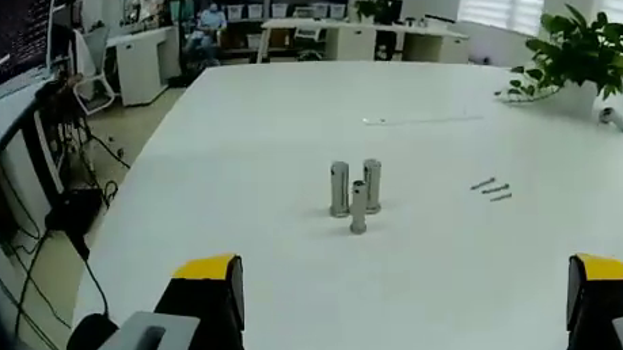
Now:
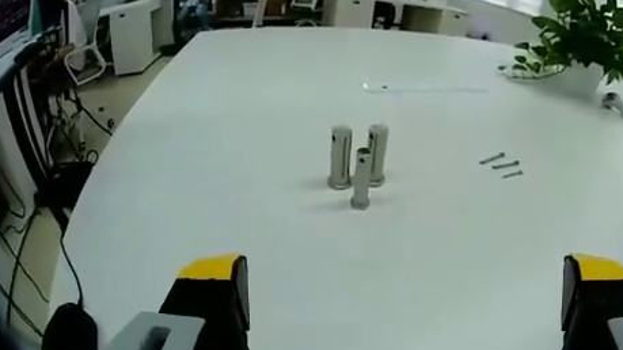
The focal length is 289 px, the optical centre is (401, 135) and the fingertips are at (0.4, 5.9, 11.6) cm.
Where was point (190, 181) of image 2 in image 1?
[201, 210]
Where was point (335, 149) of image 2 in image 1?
[335, 182]
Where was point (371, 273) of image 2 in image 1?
[368, 293]
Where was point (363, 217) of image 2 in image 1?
[361, 243]
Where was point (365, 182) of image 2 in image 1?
[361, 211]
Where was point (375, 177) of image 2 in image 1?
[371, 205]
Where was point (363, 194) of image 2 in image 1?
[360, 221]
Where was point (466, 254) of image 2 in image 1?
[458, 273]
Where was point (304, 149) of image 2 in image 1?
[305, 180]
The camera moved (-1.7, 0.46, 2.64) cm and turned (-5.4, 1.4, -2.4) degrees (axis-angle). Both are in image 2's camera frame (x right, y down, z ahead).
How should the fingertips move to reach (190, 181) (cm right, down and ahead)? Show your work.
In image 1: (201, 210)
Lens distortion: too large to triangulate
Depth by eye ~ 24.6 cm
Right of the camera ~ -22.5 cm
Down from the camera ~ 4.9 cm
From the fingertips = (right, down, depth) - fingertips = (-22.5, 4.9, 24.6) - (0.4, 5.9, 11.6) = (-22.9, -1.0, 13.0) cm
If I closed now, would that point be between the fingertips? no
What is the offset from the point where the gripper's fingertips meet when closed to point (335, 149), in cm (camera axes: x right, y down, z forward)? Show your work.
In image 1: (335, 182)
Lens distortion: small
Corrected for the turn = (335, 182) rotated by (5.4, -1.4, 2.4) degrees = (327, 152)
Shift in x = 327 - 335 = -8 px, too small to triangulate
Depth by eye ~ 27.0 cm
Right of the camera = (x - centre x) * depth / focal length = (335 - 401) * 27.0 / 289 = -6.2 cm
Down from the camera = (y - centre y) * depth / focal length = (149 - 135) * 27.0 / 289 = 1.3 cm
From the fingertips = (right, down, depth) - fingertips = (-6.2, 1.3, 27.0) - (0.4, 5.9, 11.6) = (-6.6, -4.6, 15.4) cm
If I closed now, would that point be between the fingertips? no
